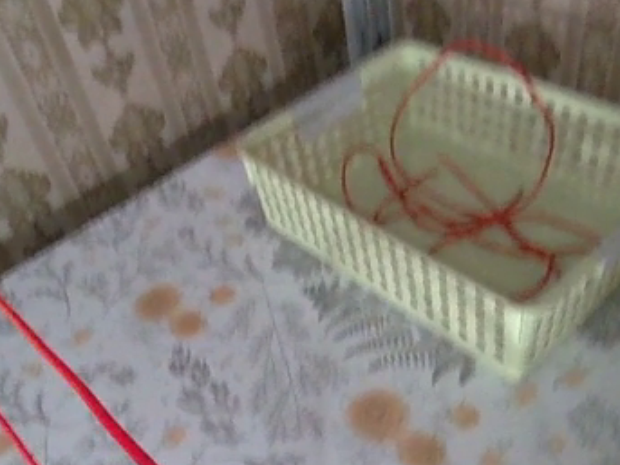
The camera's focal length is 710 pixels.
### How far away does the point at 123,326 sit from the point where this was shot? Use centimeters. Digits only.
56.8

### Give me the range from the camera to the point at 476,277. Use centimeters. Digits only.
54.5

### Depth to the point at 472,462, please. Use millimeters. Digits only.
432

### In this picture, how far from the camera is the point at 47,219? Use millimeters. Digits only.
729

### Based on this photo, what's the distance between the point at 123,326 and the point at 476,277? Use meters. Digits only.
0.283

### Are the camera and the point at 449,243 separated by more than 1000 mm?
no

